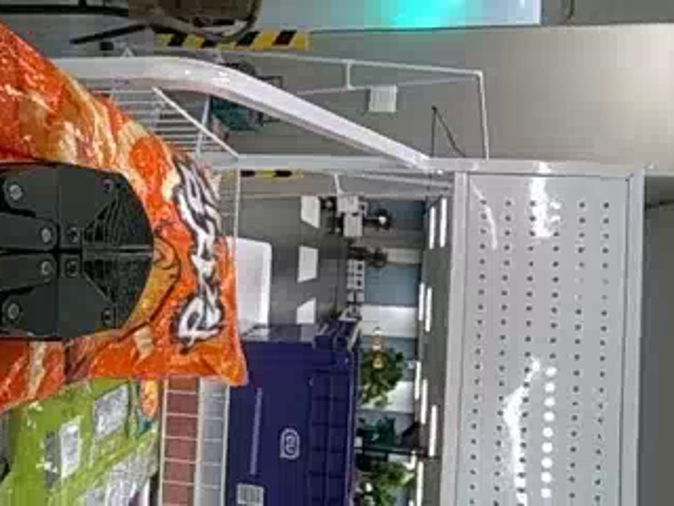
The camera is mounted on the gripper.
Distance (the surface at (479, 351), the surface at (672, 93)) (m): 2.16
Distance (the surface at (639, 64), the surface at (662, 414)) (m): 1.76
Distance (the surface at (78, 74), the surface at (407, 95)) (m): 2.02
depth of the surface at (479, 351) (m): 0.50
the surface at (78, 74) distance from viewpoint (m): 0.28
